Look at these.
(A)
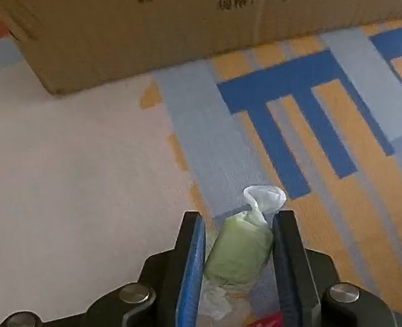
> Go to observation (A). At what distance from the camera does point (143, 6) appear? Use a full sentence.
Looking through the camera, point (143, 6) is about 129mm away.
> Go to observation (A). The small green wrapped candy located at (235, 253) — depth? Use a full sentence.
The small green wrapped candy located at (235, 253) has a depth from the camera of 122mm.
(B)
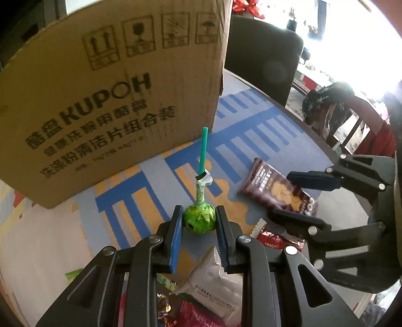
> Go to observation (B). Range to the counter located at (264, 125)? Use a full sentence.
In camera coordinates, the counter located at (264, 125) has a depth of 185mm.
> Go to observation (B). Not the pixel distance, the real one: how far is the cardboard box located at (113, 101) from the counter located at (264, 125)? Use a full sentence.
The distance separating the cardboard box located at (113, 101) and the counter located at (264, 125) is roughly 175mm.
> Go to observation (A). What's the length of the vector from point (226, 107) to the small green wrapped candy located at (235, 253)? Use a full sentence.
A straight line from point (226, 107) to the small green wrapped candy located at (235, 253) would be 67mm long.
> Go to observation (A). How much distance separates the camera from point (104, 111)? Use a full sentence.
In camera coordinates, point (104, 111) has a depth of 165mm.
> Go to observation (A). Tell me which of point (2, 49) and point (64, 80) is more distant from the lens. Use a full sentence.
In terms of distance to the camera, between point (2, 49) and point (64, 80) the larger belongs to point (2, 49).
